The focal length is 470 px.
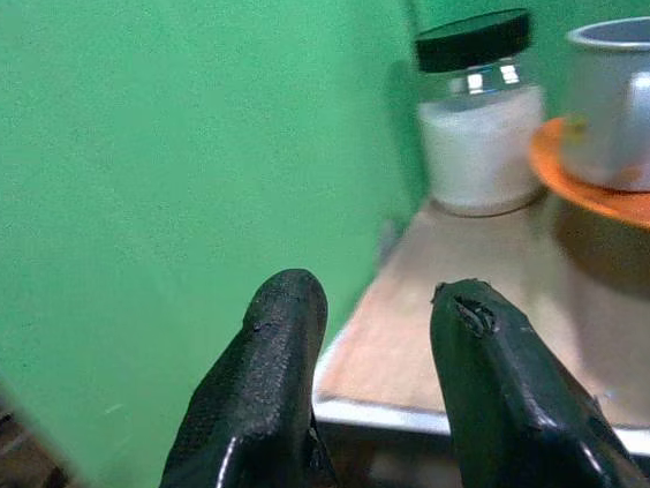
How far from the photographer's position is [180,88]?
0.777 ft

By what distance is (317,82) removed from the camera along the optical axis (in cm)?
33.9

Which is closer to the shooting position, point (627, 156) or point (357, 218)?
point (627, 156)

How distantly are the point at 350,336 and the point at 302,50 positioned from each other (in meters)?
0.199

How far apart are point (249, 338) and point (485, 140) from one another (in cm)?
35.3

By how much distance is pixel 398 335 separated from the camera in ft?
1.027

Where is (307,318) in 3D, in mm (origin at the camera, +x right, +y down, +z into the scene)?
(-3, 13, 80)

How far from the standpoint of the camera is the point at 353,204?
365 millimetres

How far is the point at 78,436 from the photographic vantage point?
0.621 ft

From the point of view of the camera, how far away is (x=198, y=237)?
0.241 meters

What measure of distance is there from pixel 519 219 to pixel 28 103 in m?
0.349

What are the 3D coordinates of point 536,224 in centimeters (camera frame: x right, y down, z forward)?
(17.3, -1.6, 37.9)

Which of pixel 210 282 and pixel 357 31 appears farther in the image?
pixel 357 31

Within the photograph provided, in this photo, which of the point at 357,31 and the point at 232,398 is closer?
the point at 232,398

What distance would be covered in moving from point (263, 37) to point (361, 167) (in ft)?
0.418

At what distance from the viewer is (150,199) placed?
8.62 inches

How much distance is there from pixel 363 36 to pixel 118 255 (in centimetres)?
28.6

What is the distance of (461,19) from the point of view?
0.439m

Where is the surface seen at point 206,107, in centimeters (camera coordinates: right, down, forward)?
(-6.2, -7.1, 25.0)

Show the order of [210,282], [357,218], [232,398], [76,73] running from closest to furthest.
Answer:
1. [232,398]
2. [76,73]
3. [210,282]
4. [357,218]

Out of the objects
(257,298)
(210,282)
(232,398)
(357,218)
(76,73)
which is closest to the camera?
(232,398)

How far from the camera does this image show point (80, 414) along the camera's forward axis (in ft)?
0.623

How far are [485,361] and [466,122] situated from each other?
1.136 ft
